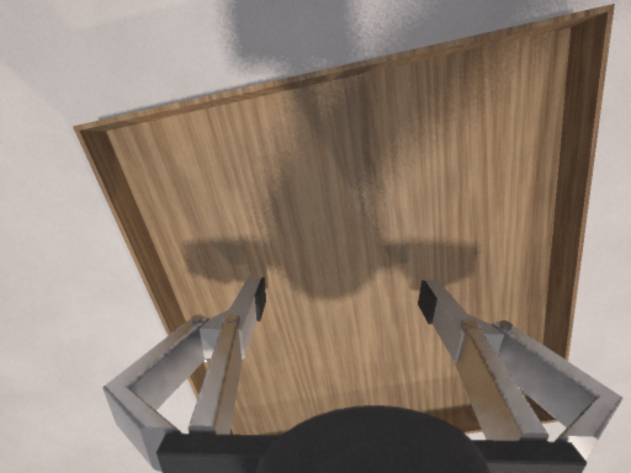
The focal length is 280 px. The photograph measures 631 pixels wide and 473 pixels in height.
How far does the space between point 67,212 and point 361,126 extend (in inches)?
6.93

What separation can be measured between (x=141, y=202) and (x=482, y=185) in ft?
0.631

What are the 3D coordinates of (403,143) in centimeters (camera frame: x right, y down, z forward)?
(4.7, -4.9, 14.9)

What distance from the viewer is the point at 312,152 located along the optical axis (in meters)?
0.150

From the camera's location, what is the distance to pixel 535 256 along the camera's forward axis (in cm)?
17.1

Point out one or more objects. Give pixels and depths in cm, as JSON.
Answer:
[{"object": "tray", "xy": [369, 212], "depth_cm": 16.1}]

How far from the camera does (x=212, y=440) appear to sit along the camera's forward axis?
79 millimetres

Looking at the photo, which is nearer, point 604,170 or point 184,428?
point 604,170

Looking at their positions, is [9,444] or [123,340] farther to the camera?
[9,444]

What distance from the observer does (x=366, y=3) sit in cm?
13.1

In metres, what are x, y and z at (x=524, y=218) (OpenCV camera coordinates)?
(0.121, -0.010, 0.163)

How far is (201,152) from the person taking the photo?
0.150m

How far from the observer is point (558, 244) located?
0.533 feet

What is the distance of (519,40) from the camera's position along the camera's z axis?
0.133 metres

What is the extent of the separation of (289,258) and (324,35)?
0.118m

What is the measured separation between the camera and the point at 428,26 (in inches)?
5.27

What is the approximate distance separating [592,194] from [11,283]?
358 mm
